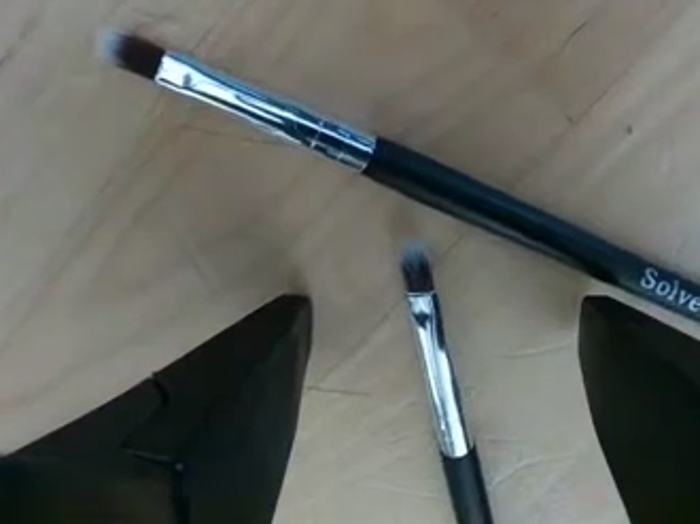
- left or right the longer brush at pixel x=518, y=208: right
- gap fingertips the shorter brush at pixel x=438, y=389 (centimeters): 1
